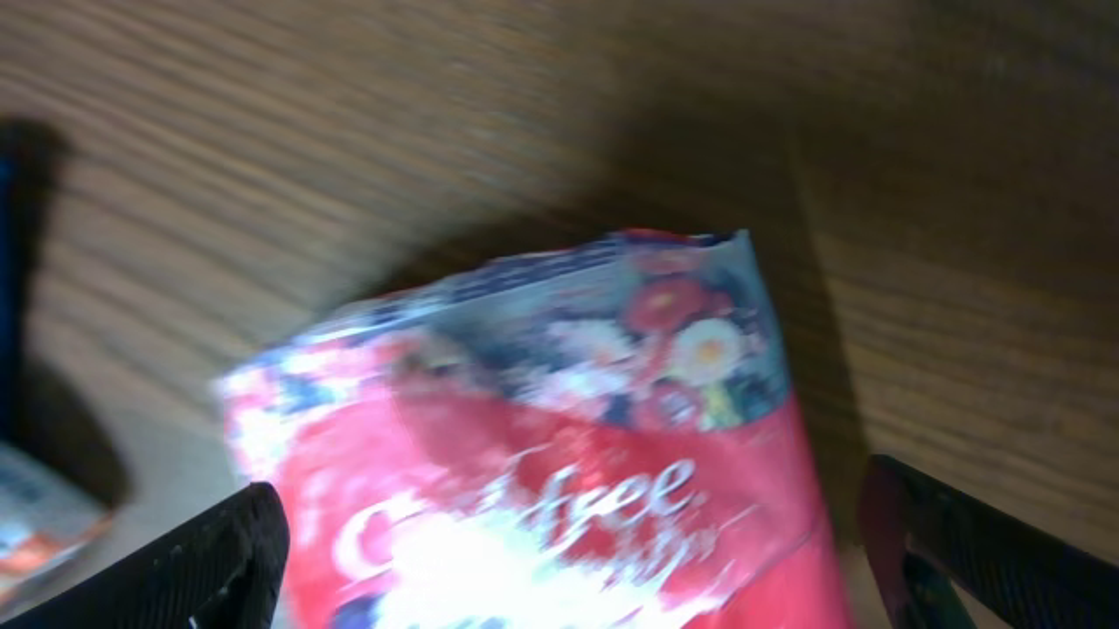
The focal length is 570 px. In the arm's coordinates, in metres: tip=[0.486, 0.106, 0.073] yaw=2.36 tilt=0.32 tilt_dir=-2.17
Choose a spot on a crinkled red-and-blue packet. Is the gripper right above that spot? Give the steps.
Crinkled red-and-blue packet: at (521, 435)
Spot straight below the gripper: (560, 467)
Error right in the image ≈ -0.008 m
Error up in the image ≈ 0.007 m
Image right, in the arm's axes = (cos(yaw), sin(yaw)) = (cos(2.36), sin(2.36)) = (-0.710, 0.704)
Image up, in the arm's axes = (-sin(yaw), cos(yaw)) = (-0.704, -0.710)
Move = error right · image right + error up · image up = -0.008 · (-0.710, 0.704) + 0.007 · (-0.704, -0.710) = (0.001, -0.011) m
Target = tip + move = (0.486, 0.106) + (0.001, -0.011) = (0.487, 0.095) m
Length of the move = √(0.001² + (-0.011)²) = 0.011 m
Lined up (within 0.02 m)? 0.011 < 0.02, so yes
